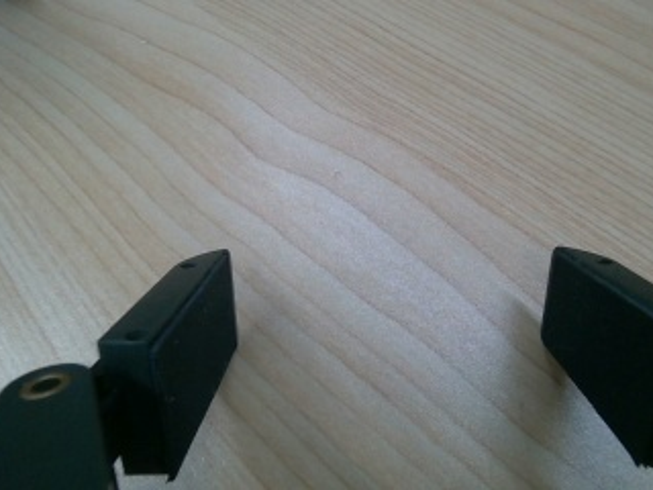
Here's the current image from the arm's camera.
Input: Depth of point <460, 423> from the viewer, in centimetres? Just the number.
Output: 9
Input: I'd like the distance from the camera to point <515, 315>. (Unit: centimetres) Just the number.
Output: 10
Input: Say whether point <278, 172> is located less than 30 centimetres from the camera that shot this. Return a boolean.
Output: True
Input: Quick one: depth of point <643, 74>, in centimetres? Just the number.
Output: 14
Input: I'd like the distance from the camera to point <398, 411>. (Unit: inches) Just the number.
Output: 4
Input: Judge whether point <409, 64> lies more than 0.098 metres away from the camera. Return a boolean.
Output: True
